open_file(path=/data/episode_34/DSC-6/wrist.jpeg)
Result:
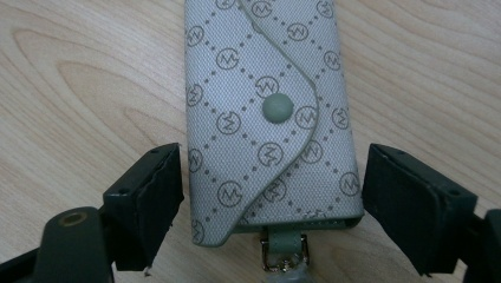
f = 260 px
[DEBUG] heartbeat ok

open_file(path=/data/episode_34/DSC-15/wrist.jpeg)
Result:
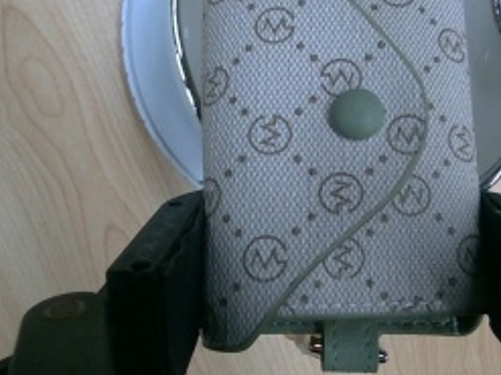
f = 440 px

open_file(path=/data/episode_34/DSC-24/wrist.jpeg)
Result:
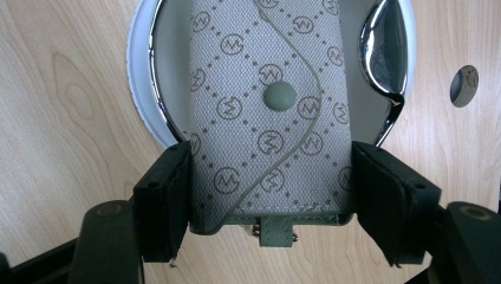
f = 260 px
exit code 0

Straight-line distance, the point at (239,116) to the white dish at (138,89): 115 mm.
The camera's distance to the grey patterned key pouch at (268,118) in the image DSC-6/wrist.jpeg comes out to 88 mm.
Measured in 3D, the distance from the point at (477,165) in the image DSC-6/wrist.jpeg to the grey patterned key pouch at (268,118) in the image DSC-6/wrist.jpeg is 99 mm.
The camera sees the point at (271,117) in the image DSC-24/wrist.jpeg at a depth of 85 mm.
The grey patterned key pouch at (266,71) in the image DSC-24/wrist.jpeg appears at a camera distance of 87 mm.
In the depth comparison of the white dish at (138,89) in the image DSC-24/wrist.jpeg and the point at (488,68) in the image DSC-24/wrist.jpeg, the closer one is the white dish at (138,89) in the image DSC-24/wrist.jpeg.
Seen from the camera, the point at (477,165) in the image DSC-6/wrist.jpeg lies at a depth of 113 mm.
